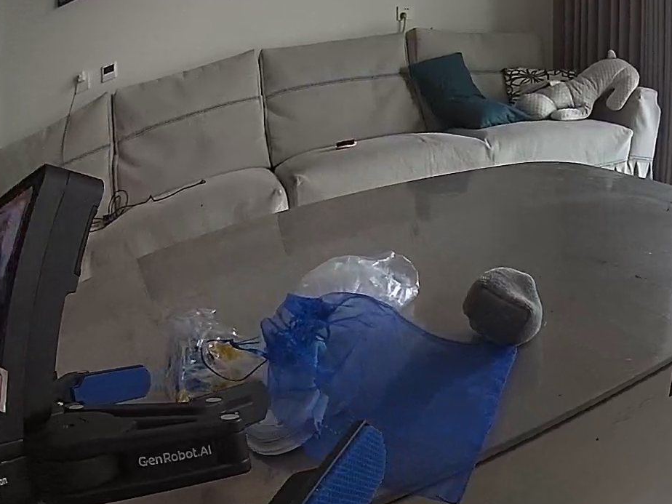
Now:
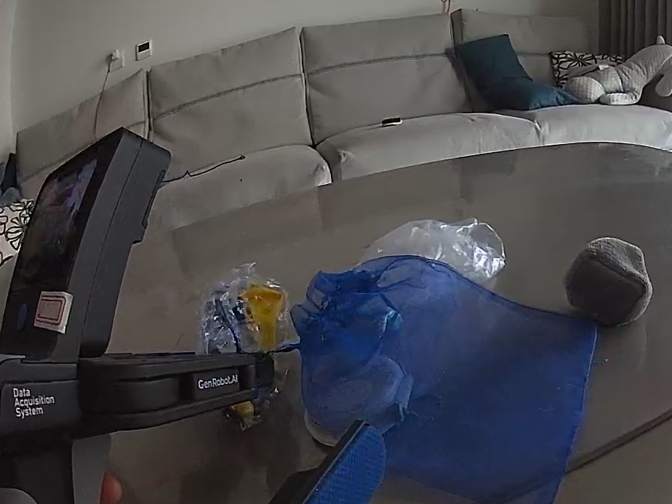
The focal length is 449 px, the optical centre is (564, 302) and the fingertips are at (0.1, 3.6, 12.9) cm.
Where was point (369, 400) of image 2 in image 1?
[290, 416]
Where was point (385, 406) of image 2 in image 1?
[302, 421]
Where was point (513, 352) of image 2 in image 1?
[415, 373]
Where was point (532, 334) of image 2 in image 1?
[437, 353]
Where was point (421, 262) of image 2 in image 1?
[341, 294]
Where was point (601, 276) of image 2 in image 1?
[491, 303]
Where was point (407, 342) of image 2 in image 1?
[323, 366]
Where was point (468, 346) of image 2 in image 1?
[380, 367]
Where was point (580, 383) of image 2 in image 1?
[494, 393]
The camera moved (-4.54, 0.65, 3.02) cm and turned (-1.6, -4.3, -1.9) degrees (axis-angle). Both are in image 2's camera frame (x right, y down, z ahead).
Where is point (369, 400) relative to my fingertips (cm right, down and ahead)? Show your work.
Match in image 1: (290, 416)
Lens distortion: too large to triangulate
Estimated depth ≈ 18.8 cm
Right of the camera ≈ -8.9 cm
Down from the camera ≈ 4.5 cm
From the fingertips = (right, down, depth) − fingertips = (-8.9, 4.5, 18.8) − (0.1, 3.6, 12.9) = (-9.0, 0.9, 5.9) cm
If I closed now, would that point be between the fingertips? no
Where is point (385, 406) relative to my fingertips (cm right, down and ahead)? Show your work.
Match in image 1: (302, 421)
Lens distortion: too large to triangulate
Estimated depth ≈ 18.8 cm
Right of the camera ≈ -8.1 cm
Down from the camera ≈ 4.7 cm
From the fingertips = (right, down, depth) − fingertips = (-8.1, 4.7, 18.8) − (0.1, 3.6, 12.9) = (-8.2, 1.1, 5.9) cm
If I closed now, would that point be between the fingertips? no
